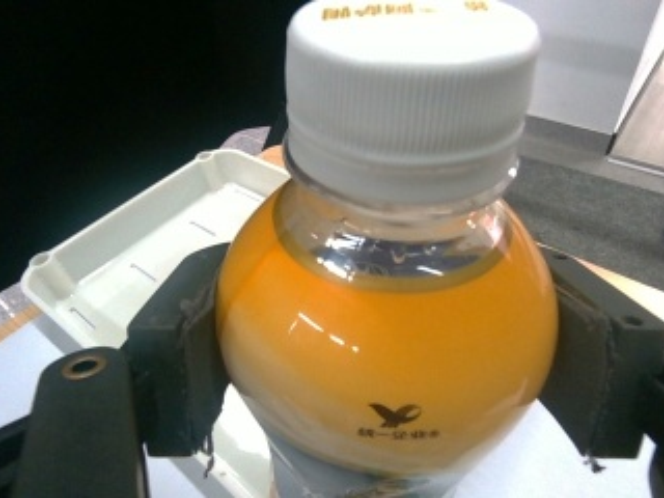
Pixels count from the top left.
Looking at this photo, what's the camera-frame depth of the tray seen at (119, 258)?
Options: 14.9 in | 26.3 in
14.9 in
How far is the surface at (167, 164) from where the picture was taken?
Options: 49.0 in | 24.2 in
49.0 in
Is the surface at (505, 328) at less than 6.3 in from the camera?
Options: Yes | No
Yes
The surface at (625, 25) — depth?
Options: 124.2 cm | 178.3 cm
124.2 cm
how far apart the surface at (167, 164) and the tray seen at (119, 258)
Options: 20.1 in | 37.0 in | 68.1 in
37.0 in
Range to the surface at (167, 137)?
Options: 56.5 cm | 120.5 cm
120.5 cm
